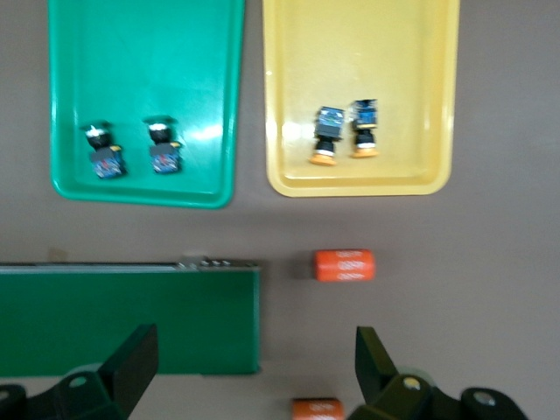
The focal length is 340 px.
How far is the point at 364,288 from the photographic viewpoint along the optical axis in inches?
21.25

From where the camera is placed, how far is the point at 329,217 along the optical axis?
20.53 inches

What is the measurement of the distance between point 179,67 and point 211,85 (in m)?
0.050

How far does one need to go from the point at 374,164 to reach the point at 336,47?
6.98 inches

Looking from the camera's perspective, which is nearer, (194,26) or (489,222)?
(194,26)

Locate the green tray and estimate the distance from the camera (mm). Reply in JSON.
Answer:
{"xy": [144, 53], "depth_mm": 476}

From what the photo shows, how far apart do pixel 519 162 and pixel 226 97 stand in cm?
45.9

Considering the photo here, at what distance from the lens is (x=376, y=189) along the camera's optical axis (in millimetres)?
497

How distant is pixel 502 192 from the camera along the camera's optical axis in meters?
0.527

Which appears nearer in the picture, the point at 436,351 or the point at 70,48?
the point at 70,48

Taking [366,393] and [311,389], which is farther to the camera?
[311,389]

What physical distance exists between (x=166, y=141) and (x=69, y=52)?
181 mm

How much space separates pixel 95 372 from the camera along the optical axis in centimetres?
11.2

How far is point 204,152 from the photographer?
0.499 m

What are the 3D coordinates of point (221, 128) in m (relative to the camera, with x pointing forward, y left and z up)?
(0.495, 0.089, 0.122)

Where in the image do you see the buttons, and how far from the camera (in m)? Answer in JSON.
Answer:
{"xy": [105, 150], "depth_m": 0.462}

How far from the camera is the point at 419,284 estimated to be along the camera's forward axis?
0.543 meters

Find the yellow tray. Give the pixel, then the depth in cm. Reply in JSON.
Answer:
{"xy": [358, 53], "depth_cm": 48.8}

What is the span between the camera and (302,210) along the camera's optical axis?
1.700 feet

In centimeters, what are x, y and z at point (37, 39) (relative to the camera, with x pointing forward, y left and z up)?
(46.6, 34.0, 23.8)
